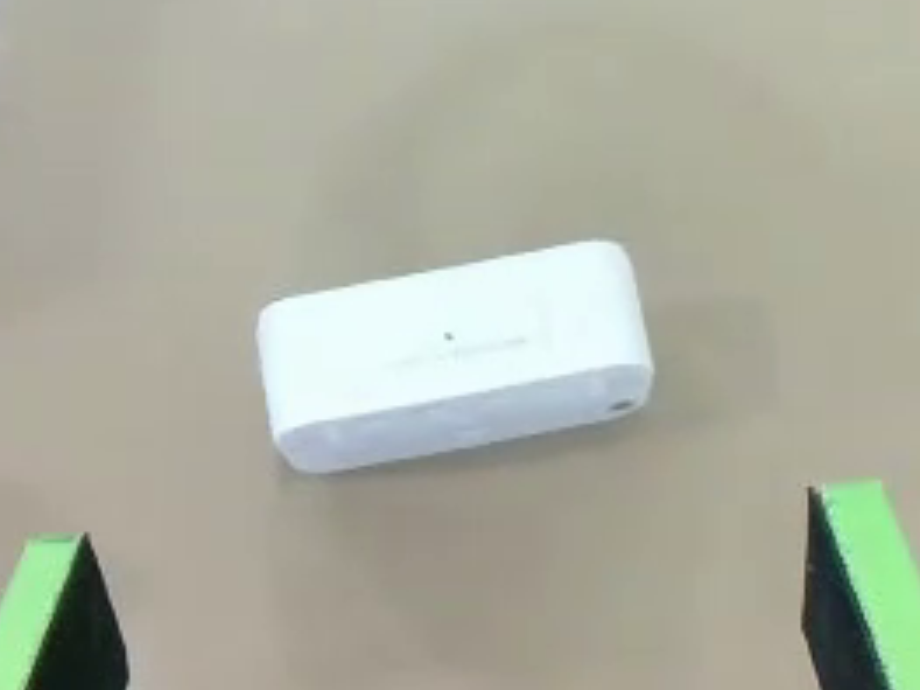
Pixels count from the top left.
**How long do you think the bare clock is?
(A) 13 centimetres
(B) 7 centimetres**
(A) 13 centimetres

